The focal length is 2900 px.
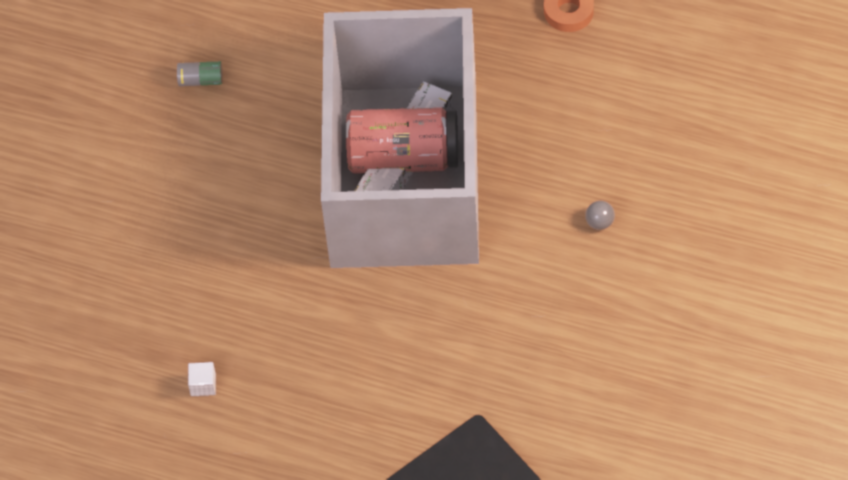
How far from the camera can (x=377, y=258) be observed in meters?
3.88

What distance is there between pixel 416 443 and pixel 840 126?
2.469 ft

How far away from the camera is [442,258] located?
388.2 cm

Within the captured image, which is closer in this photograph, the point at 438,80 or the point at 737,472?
the point at 737,472

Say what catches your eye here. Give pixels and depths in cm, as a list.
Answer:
- cube [201, 379]: 378.4 cm
- jar [402, 139]: 390.5 cm

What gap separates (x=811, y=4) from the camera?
4092 mm

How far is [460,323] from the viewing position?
12.623ft

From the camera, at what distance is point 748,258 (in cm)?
388.0

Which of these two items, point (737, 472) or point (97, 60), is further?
point (97, 60)

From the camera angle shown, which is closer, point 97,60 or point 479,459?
point 479,459

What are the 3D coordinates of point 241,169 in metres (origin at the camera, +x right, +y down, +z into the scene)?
(-0.251, -0.097, 3.990)

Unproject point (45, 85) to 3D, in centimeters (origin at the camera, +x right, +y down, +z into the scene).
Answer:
(-53.3, -21.7, 407.8)

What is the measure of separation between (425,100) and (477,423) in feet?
1.61

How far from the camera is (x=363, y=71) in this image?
4.01 m

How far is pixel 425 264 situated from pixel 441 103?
0.779ft

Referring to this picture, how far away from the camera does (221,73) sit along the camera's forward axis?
4.05m

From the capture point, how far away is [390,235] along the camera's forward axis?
150.80 inches

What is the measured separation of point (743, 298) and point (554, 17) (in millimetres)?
513
